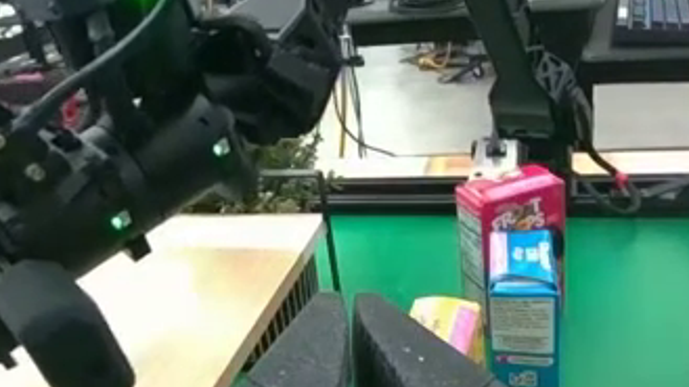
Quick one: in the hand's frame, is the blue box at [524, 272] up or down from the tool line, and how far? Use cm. down 12.5 cm
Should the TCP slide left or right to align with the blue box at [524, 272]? right
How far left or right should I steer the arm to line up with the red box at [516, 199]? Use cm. right 16.3 cm
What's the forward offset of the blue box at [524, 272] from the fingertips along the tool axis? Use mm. 276 mm
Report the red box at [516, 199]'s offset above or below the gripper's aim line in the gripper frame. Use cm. down 11.8 cm
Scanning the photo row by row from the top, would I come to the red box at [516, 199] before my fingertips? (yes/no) yes
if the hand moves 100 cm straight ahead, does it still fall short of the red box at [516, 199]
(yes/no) no
